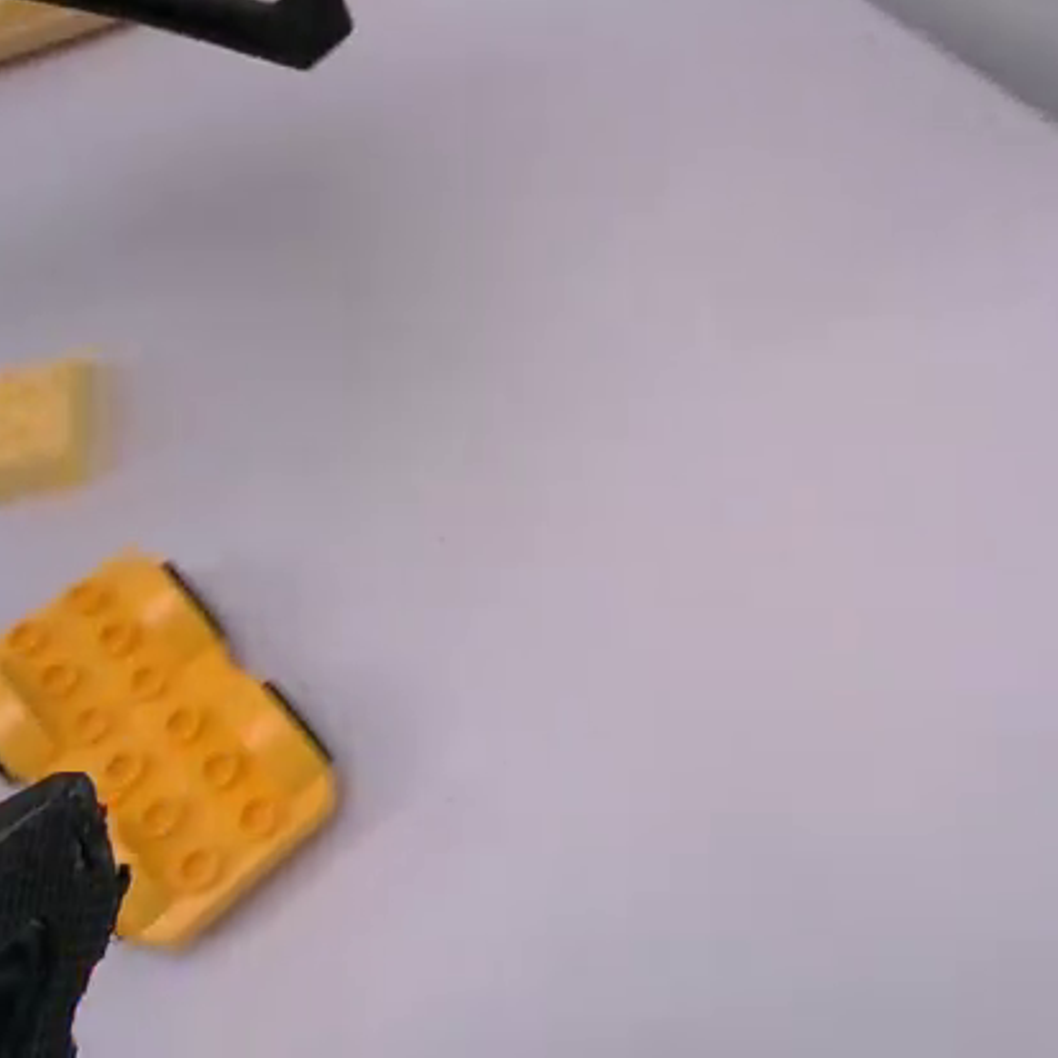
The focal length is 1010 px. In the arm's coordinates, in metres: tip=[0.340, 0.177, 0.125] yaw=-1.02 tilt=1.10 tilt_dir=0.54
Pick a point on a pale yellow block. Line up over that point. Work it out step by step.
Pale yellow block: at (29, 417)
Where the gripper would land: (580, 1045)
Gap right in the picture ~ -0.167 m
Gap up in the picture ~ 0.159 m
Picture right, in the arm's axes = (cos(yaw), sin(yaw)) = (cos(-1.02), sin(-1.02)) = (0.523, -0.852)
Picture up, in the arm's axes = (-sin(yaw), cos(yaw)) = (0.852, 0.523)
Move = gap right * picture right + gap up * picture up = -0.167 * (0.523, -0.852) + 0.159 * (0.852, 0.523) = (0.048, 0.225) m
Target = tip + move = (0.340, 0.177) + (0.048, 0.225) = (0.388, 0.402) m
Length of the move = sqrt(0.048**2 + 0.225**2) = 0.230 m
Lined up before the move (within 0.02 m)? 0.230 >= 0.02, so no
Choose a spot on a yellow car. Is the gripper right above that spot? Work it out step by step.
Yellow car: at (118, 686)
Where the gripper would land: (580, 1045)
Gap right in the picture ~ -0.117 m
Gap up in the picture ~ 0.075 m
Picture right, in the arm's axes = (cos(yaw), sin(yaw)) = (cos(-1.02), sin(-1.02)) = (0.523, -0.852)
Picture up, in the arm's axes = (-sin(yaw), cos(yaw)) = (0.852, 0.523)
Move = gap right * picture right + gap up * picture up = -0.117 * (0.523, -0.852) + 0.075 * (0.852, 0.523) = (0.003, 0.139) m
Target = tip + move = (0.340, 0.177) + (0.003, 0.139) = (0.343, 0.316) m
Length of the move = sqrt(0.003**2 + 0.139**2) = 0.139 m
Lined up (within 0.02 m)? 0.139 >= 0.02, so no
